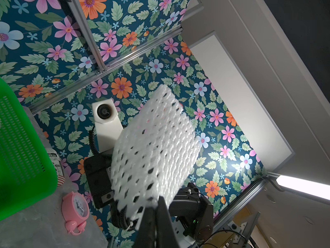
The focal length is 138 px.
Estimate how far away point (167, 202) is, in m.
0.103
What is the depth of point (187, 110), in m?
0.847
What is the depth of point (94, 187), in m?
0.186
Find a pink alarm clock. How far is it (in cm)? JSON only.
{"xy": [76, 210], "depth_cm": 51.6}
